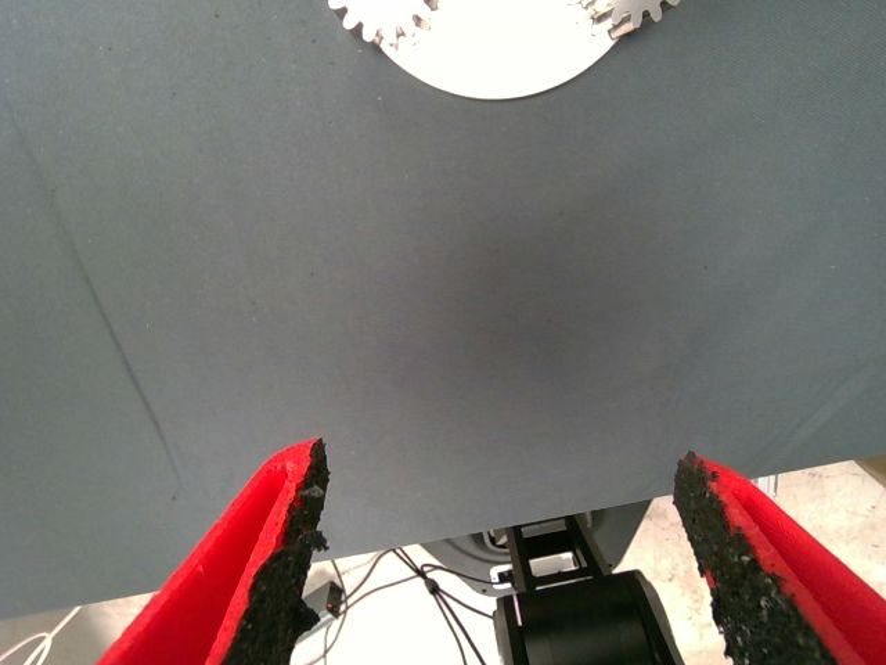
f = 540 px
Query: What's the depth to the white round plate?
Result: About 23.5 centimetres from the camera.
